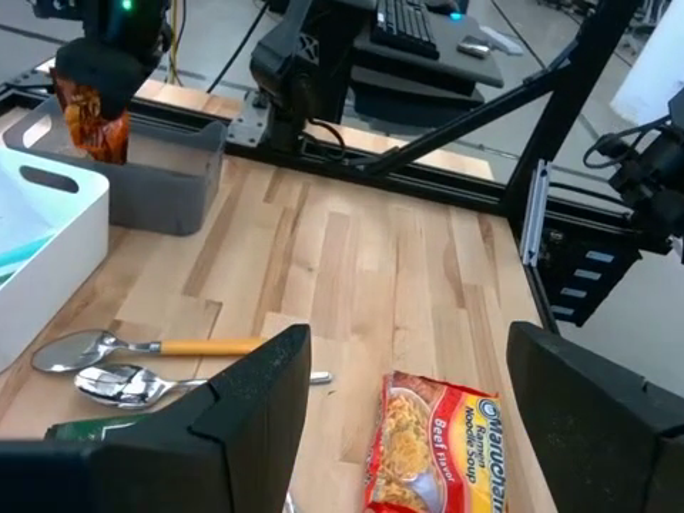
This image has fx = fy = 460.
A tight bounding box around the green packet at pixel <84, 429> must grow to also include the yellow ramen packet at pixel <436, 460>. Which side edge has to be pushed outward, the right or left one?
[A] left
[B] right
B

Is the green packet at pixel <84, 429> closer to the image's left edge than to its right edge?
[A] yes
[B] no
A

